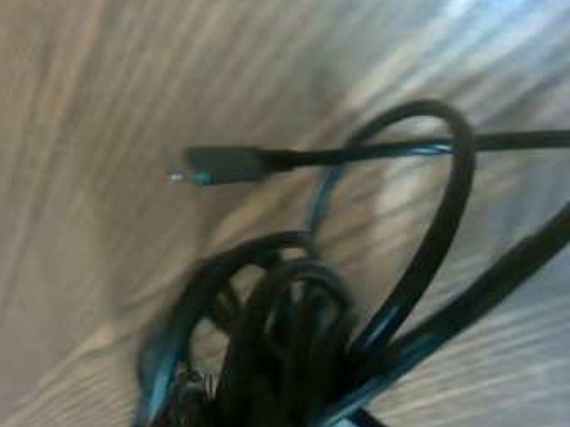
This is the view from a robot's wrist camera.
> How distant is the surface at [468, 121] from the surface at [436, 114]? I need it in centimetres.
About 1.0 centimetres.
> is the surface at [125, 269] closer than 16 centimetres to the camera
No.
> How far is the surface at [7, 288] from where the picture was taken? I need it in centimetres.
About 36.6 centimetres.
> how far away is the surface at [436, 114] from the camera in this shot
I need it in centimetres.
About 17.7 centimetres.
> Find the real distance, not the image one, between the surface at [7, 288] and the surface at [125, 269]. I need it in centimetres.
About 13.3 centimetres.
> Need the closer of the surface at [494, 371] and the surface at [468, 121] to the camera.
The surface at [468, 121].
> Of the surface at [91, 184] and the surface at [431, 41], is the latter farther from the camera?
No.
